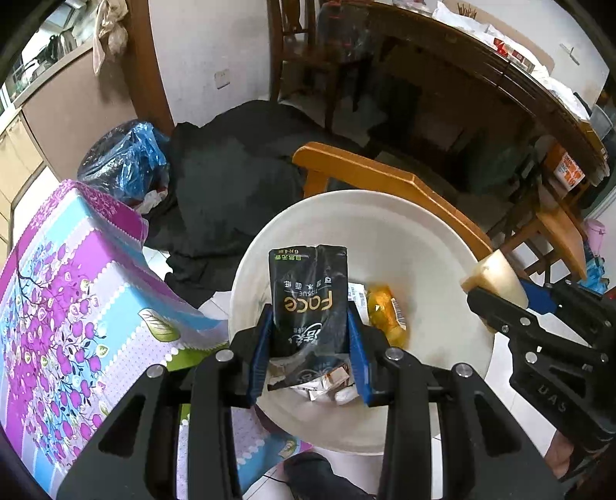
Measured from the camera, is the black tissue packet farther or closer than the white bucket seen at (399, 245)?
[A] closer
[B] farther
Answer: A
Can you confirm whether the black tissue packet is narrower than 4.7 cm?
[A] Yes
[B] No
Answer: A
